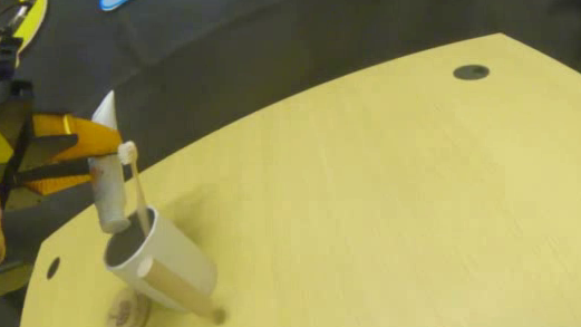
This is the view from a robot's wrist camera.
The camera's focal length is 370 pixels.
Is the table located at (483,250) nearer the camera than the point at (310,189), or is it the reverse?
The table located at (483,250) is closest.
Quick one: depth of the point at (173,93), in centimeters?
About 67.6 cm from the camera.
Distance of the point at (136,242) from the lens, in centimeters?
I'd say 35.8 cm.
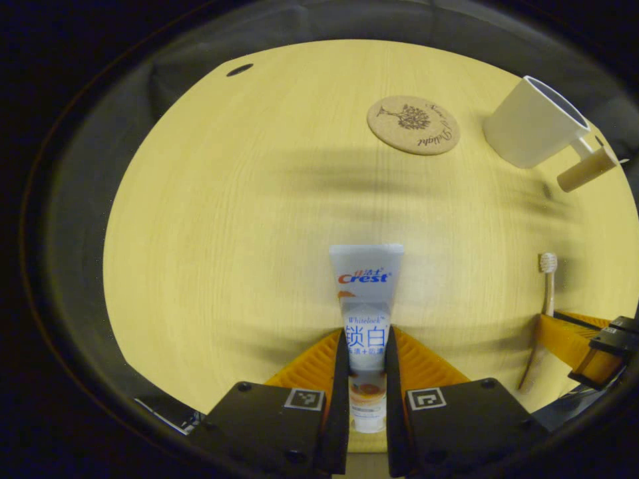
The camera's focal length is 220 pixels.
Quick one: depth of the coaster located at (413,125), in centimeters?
About 16.6 cm from the camera.
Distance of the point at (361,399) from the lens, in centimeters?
I'd say 10.2 cm.
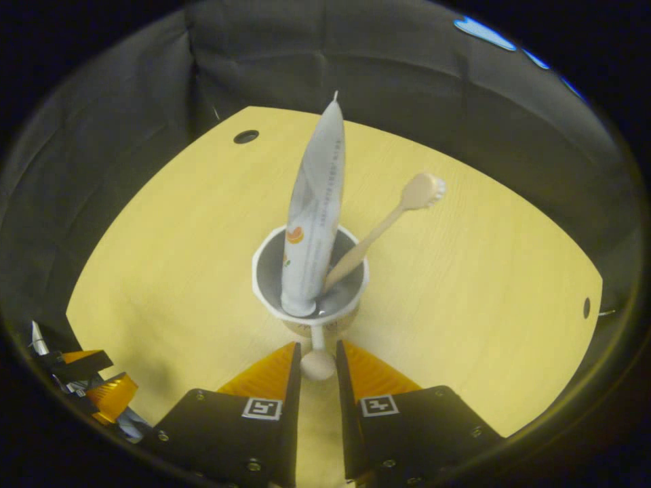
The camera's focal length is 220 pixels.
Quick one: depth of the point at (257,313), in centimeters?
About 24.4 cm from the camera.
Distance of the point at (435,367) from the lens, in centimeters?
I'd say 19.5 cm.
